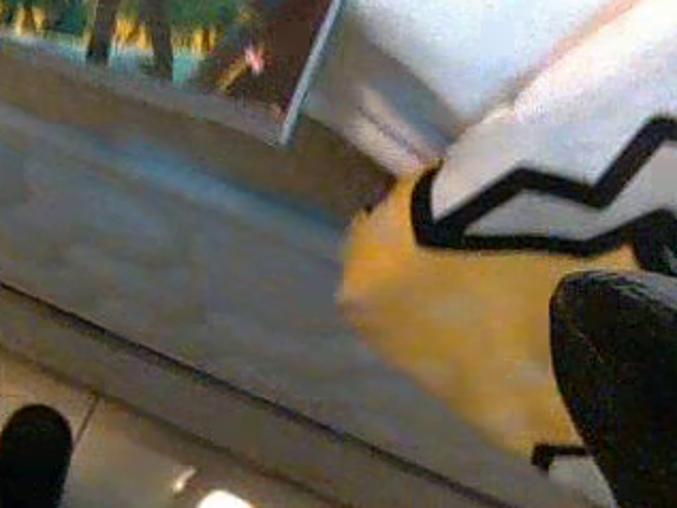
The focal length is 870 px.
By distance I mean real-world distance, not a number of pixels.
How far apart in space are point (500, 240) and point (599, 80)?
1.65 inches

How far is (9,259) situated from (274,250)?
0.210 metres

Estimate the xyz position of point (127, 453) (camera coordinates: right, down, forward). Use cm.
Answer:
(-17.6, 16.6, 70.8)

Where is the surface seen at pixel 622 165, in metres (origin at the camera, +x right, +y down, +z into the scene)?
(0.058, -0.019, 0.191)

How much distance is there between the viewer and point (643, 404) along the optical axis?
0.091 metres

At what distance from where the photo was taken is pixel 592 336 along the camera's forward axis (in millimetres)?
100

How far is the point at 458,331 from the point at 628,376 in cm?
13.6

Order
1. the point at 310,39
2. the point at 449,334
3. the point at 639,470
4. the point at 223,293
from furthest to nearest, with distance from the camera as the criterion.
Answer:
the point at 223,293, the point at 449,334, the point at 310,39, the point at 639,470

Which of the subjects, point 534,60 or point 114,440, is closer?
point 534,60

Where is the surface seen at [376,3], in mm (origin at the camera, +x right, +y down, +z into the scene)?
(9, -58, 203)

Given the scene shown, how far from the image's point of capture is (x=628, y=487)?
0.313ft

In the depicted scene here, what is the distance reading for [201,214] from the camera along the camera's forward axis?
0.287 meters

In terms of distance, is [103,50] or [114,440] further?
[114,440]

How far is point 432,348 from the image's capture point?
0.237 meters

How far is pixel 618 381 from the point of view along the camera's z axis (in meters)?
0.096

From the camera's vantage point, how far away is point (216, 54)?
185 millimetres

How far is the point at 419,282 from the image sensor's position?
8.66 inches

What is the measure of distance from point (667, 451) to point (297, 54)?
0.391ft

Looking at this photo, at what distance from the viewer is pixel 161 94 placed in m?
0.187

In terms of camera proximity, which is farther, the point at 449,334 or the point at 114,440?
the point at 114,440

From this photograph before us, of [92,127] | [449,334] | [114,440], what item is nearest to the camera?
[449,334]

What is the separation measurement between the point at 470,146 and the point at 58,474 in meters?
0.597

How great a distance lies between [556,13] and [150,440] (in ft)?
1.947
